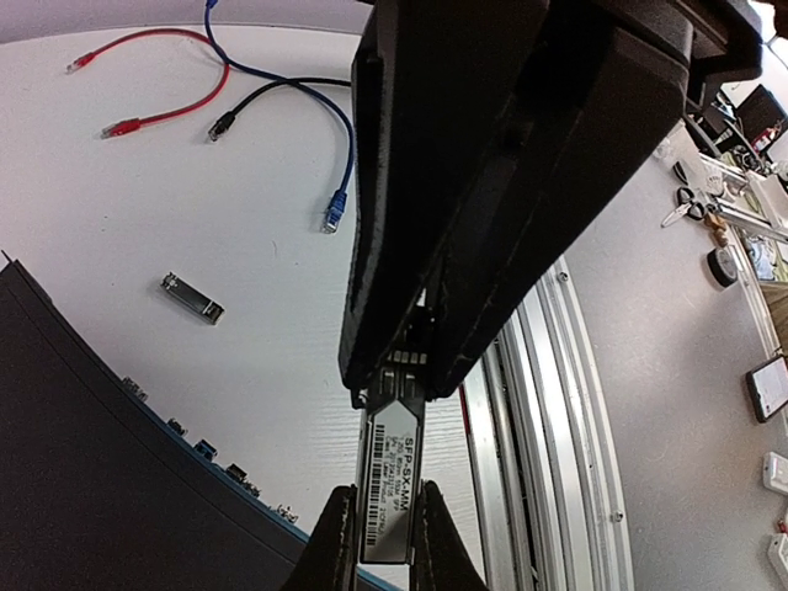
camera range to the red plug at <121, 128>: 366 mm
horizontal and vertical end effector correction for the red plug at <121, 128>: left by 279 mm, up by 86 mm
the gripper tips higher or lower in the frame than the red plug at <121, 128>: lower
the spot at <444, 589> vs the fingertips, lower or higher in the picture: lower
